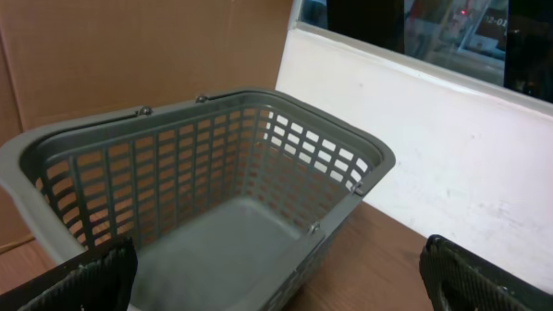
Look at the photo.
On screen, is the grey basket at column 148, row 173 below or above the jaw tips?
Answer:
above
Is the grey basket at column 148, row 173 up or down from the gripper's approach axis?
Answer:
down
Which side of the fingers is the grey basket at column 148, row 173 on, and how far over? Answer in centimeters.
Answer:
left: 19.0 centimeters
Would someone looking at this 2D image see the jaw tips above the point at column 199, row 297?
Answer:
yes
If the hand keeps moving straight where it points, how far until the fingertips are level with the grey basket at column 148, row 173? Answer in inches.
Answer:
12.1 inches
